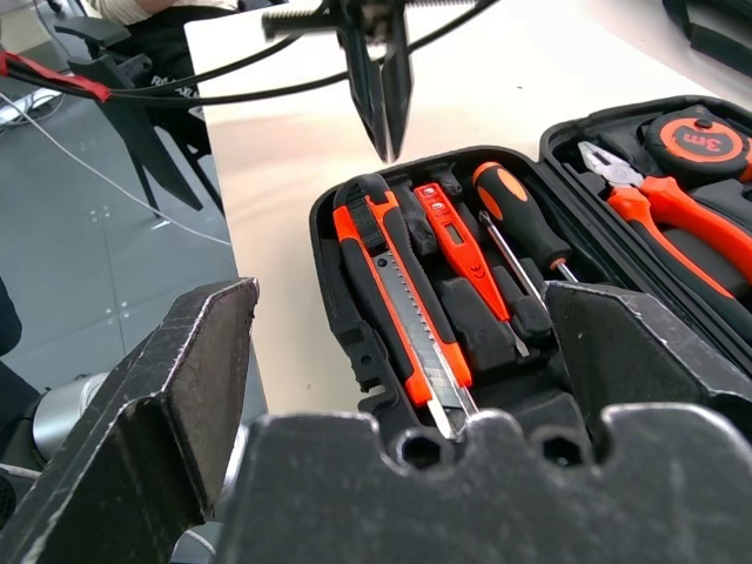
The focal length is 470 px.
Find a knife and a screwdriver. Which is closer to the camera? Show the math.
Knife: at (405, 319), depth ≈ 22.0 cm
Screwdriver: at (522, 217), depth ≈ 25.5 cm
Depths: 22.0 < 25.5
Closer: knife
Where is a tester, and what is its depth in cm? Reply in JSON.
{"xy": [464, 253], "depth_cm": 24.7}
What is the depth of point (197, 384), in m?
0.07
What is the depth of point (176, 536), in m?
0.07
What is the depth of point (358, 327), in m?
0.22
